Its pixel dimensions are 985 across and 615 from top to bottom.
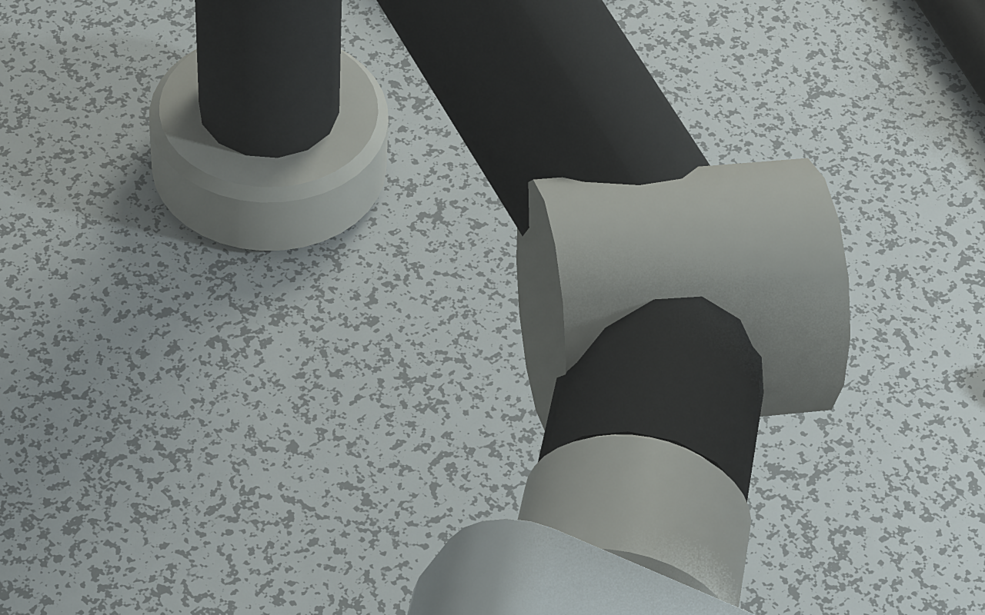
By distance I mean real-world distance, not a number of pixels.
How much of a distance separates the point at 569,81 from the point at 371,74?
0.317 meters

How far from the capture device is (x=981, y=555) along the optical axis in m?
0.888

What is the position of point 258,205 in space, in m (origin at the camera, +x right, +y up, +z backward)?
(-0.086, 0.038, -0.934)

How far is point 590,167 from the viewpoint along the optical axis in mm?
664

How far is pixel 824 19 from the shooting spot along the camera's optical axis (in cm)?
106.1

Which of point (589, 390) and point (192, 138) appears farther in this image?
point (192, 138)

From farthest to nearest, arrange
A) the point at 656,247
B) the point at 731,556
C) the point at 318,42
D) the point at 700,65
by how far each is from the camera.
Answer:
the point at 700,65 → the point at 318,42 → the point at 656,247 → the point at 731,556

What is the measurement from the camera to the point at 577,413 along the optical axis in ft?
2.051

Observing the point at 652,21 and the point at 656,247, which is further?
the point at 652,21

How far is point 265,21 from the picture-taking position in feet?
2.917

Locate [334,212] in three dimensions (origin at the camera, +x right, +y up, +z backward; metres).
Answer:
(-0.059, 0.036, -0.950)

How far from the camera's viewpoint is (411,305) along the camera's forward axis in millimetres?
946

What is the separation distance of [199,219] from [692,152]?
321 millimetres

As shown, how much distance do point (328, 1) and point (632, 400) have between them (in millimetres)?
322

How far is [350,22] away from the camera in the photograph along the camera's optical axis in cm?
104.2

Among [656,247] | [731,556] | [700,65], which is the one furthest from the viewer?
[700,65]

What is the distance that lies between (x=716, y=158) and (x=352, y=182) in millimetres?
154

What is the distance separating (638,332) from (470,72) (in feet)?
0.309

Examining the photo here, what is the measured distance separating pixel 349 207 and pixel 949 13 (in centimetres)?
26.8

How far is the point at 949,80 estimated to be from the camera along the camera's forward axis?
1042 millimetres

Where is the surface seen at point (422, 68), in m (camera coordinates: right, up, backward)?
(-0.020, 0.067, -0.704)

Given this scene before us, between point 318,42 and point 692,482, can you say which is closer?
point 692,482

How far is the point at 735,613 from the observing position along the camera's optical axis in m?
0.586
